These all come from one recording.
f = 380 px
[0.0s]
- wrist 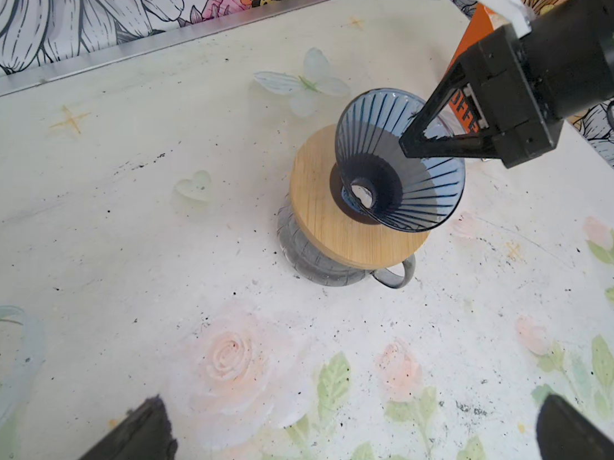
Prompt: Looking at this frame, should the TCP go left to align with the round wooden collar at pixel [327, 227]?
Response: Yes

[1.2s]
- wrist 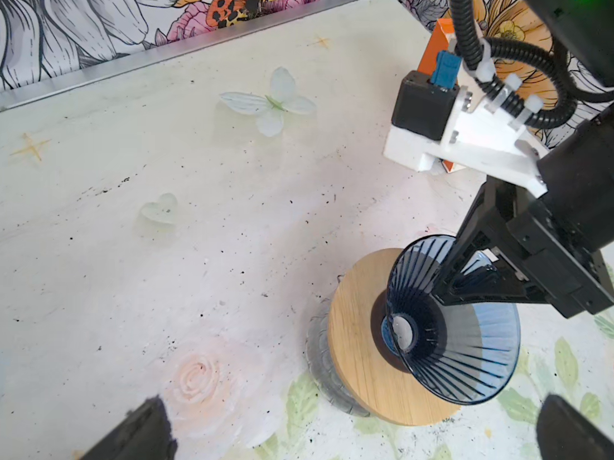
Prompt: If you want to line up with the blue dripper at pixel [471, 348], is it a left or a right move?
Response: right

